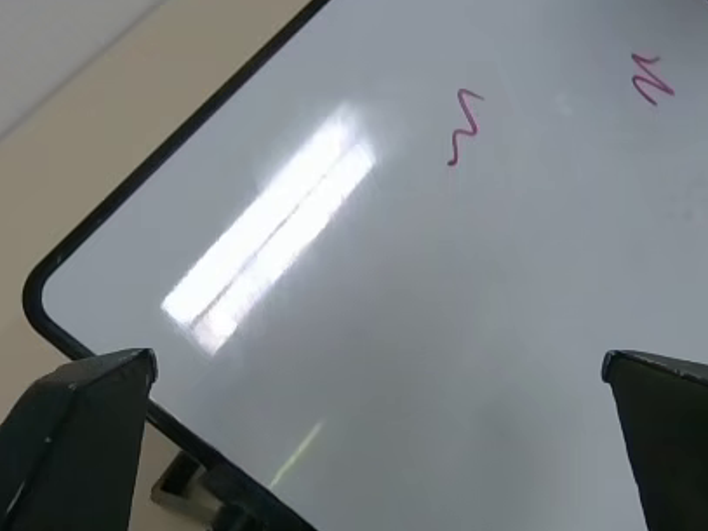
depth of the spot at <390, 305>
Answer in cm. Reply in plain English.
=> The spot at <390, 305> is at a depth of 20.6 cm.
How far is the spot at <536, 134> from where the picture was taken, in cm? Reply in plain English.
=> The spot at <536, 134> is at a depth of 24.5 cm.
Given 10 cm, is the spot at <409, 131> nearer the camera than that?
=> Nope.
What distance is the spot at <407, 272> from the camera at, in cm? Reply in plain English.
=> The spot at <407, 272> lies at roughly 21.2 cm from the camera.
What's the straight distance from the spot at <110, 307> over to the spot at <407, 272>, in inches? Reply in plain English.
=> The Euclidean distance from the spot at <110, 307> to the spot at <407, 272> measures 3.4 in.
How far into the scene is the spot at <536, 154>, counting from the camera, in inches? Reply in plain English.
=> Measured from the camera, the spot at <536, 154> is 9.5 in away.
